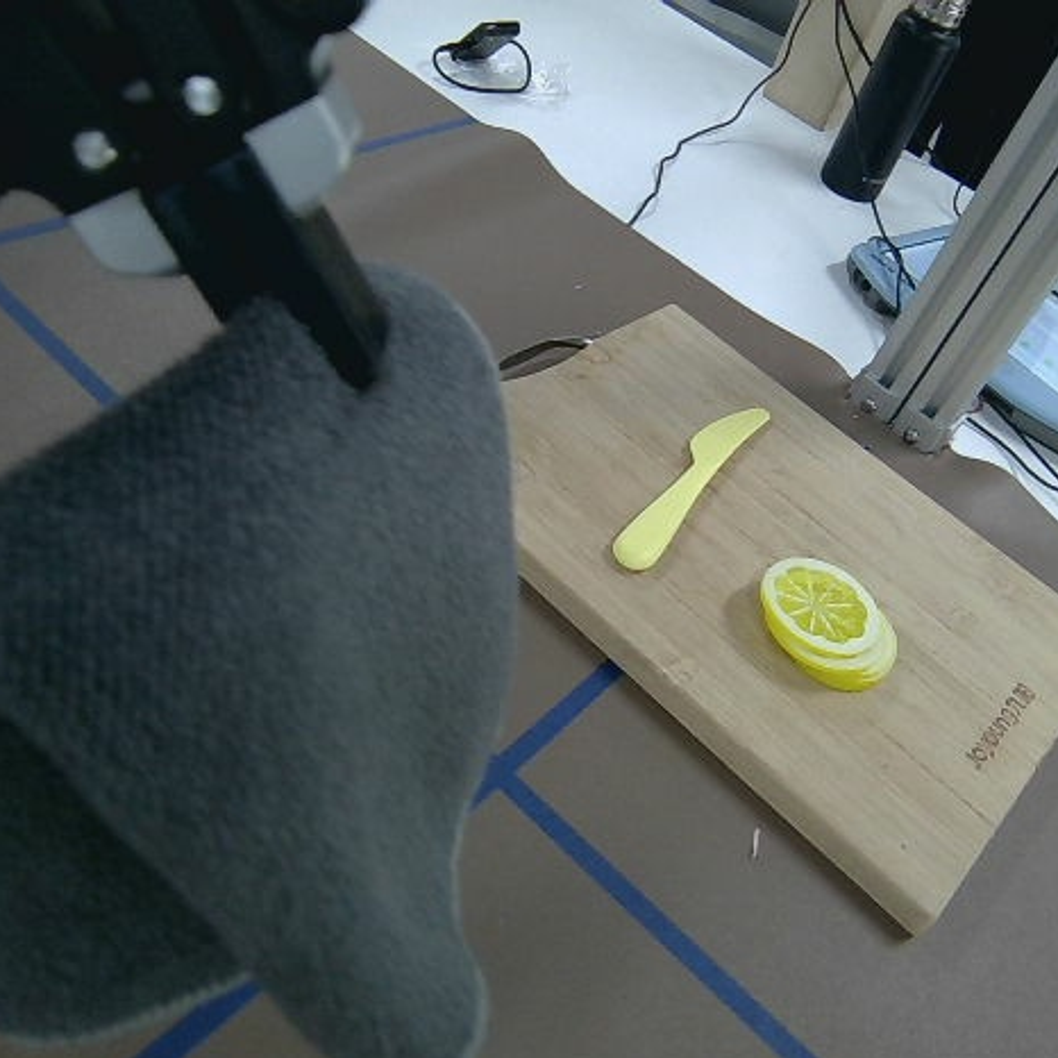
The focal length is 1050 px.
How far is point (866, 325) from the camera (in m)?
0.97
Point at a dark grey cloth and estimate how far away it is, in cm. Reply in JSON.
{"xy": [175, 682], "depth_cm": 16.0}
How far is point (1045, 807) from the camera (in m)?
0.49
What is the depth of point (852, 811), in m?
0.44
